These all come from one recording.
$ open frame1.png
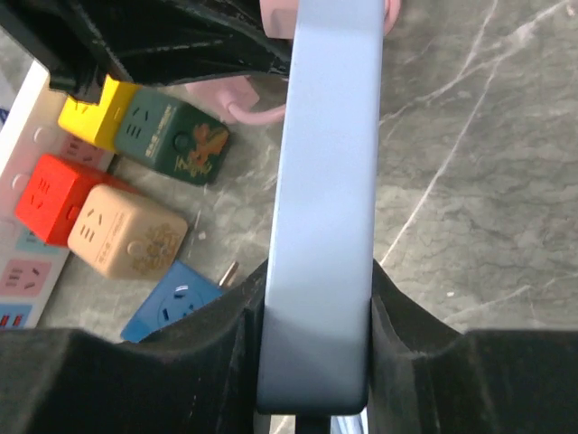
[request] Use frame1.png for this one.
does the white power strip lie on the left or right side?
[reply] left
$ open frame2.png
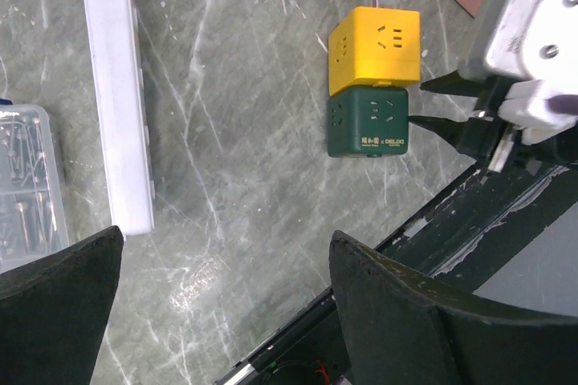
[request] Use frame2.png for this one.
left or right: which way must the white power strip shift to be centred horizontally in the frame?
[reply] right
